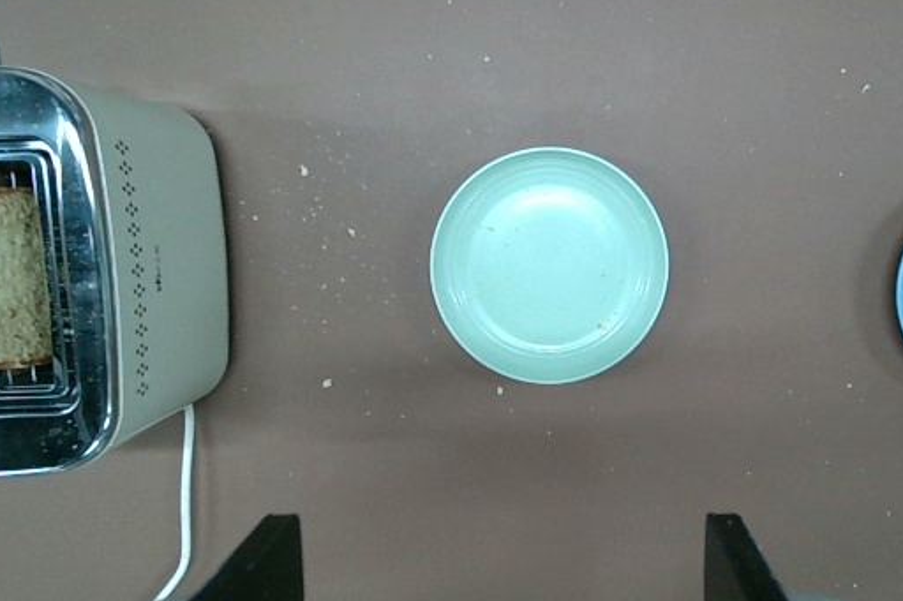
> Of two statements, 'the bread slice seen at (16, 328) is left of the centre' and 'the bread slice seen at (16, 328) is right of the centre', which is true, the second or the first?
the first
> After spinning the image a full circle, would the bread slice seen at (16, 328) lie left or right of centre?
left
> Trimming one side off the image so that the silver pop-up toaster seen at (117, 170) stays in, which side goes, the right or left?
right
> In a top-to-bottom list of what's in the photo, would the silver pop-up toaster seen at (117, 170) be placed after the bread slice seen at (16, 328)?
no
